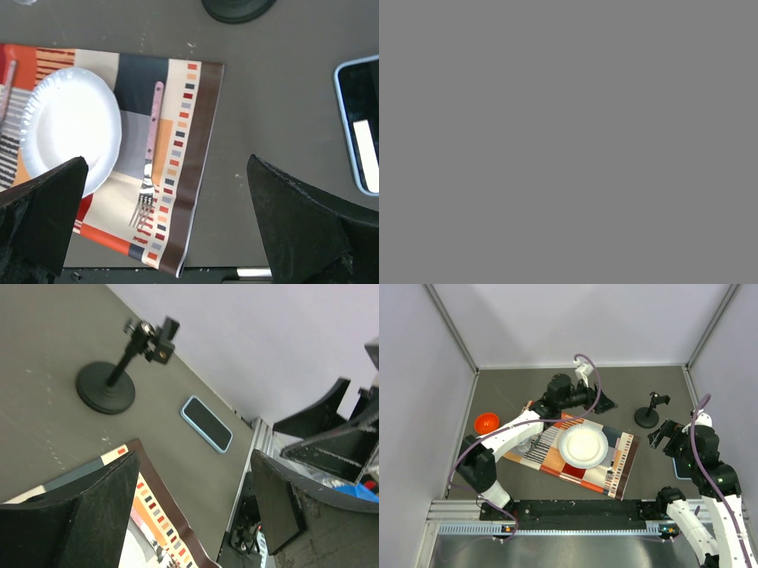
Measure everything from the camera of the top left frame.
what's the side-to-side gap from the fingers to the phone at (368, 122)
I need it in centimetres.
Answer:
right: 22.1
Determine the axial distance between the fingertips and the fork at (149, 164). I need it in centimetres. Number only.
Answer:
13.4
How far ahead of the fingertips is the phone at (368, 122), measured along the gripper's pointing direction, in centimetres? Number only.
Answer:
11.3
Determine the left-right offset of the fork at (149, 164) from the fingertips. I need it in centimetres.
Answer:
left: 3.1
